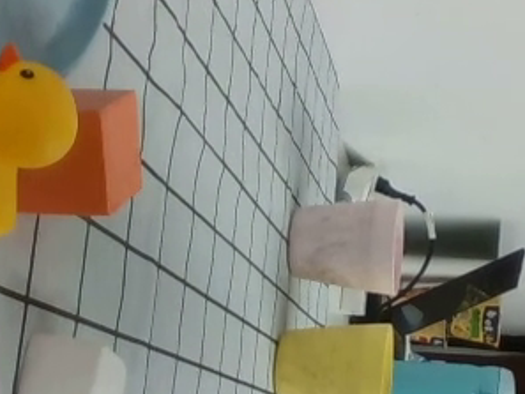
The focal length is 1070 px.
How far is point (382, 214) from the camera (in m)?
0.835
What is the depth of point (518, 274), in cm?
185.9
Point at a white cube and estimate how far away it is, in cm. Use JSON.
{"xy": [71, 382], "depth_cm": 37.9}
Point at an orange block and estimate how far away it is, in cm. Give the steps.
Location: (96, 179)
Edge pixels: (80, 90), (80, 214)
Size in pixels = 214 − 90 = 124 px
Actual size ≈ 4.2 cm
Depth = focal length × actual size ÷ size in pixels = 1070 × 4.2 ÷ 124 = 36.2 cm
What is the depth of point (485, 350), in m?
2.211
